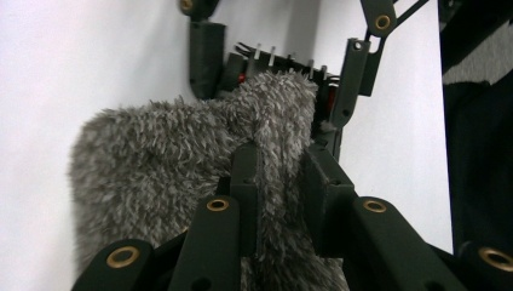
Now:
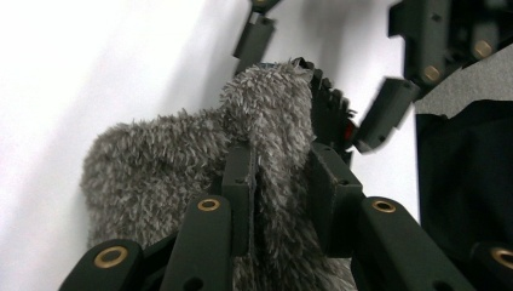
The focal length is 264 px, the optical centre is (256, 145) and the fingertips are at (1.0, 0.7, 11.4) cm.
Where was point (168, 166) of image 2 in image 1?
[156, 159]
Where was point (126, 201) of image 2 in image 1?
[109, 200]
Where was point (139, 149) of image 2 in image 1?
[125, 138]
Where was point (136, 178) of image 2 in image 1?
[120, 172]
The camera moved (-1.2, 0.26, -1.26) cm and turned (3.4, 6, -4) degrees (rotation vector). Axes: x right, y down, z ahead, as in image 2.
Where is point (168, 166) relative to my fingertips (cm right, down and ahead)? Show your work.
In image 1: (156, 159)
Lens distortion: small
With the camera's turn undone = (156, 159) rotated by (-3.4, -6, 4) degrees = (121, 167)
Parallax in x = 121 − 168 = -47 px
Pixels from centre = 121 − 256 = -135 px
Depth = (focal length × move right − pixels from centre × move ahead) ÷ parallax = (264 × (-1.2) − (-135) × (-1.26)) ÷ (-47) = (-316.8 − 170.1) ÷ (-47) = -486.9 ÷ (-47) = 10.4 cm
Right of the camera = (x − centre x) × depth ÷ focal length = (168 − 256) × 10.4 ÷ 264 = -3.5 cm
Down from the camera = (y − centre y) × depth ÷ focal length = (166 − 145) × 10.4 ÷ 264 = 0.8 cm
Offset = (right, down, depth) − fingertips = (-3.5, 0.8, 10.4) − (1.0, 0.7, 11.4) = (-4.5, 0.1, -1.0) cm
Would closing now pinch that exact spot? maybe
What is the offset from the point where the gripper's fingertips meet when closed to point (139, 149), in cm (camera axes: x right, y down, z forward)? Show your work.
In image 1: (125, 138)
Lens distortion: small
With the camera's turn undone = (125, 138) rotated by (-3.4, -6, 4) degrees = (89, 143)
Parallax in x = 89 − 139 = -50 px
Pixels from centre = 89 − 256 = -167 px
Depth = (focal length × move right − pixels from centre × move ahead) ÷ parallax = (264 × (-1.2) − (-167) × (-1.26)) ÷ (-50) = (-316.8 − 210.42) ÷ (-50) = -527.22 ÷ (-50) = 10.5 cm
Right of the camera = (x − centre x) × depth ÷ focal length = (139 − 256) × 10.5 ÷ 264 = -4.7 cm
Down from the camera = (y − centre y) × depth ÷ focal length = (149 − 145) × 10.5 ÷ 264 = 0.2 cm
Offset = (right, down, depth) − fingertips = (-4.7, 0.2, 10.5) − (1.0, 0.7, 11.4) = (-5.7, -0.5, -0.9) cm
Would closing now pinch that exact spot? no
